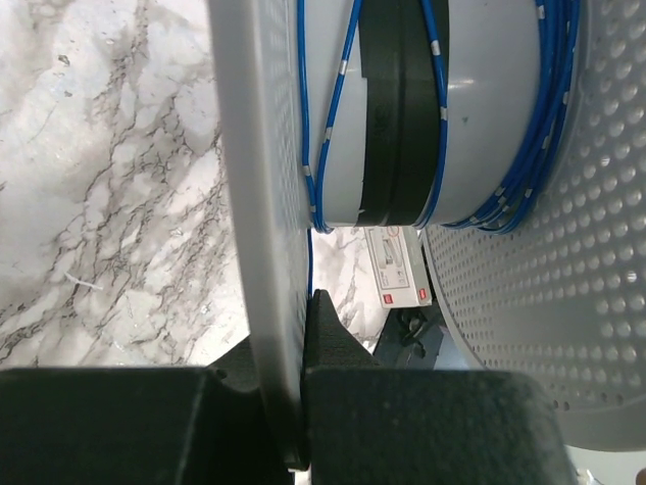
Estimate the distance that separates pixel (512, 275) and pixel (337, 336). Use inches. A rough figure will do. 2
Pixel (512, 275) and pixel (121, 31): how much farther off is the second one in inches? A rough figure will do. 8
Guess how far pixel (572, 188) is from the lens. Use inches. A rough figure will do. 3
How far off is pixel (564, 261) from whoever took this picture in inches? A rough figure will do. 3
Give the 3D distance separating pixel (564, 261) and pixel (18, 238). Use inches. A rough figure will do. 12
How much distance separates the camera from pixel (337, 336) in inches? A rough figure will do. 4
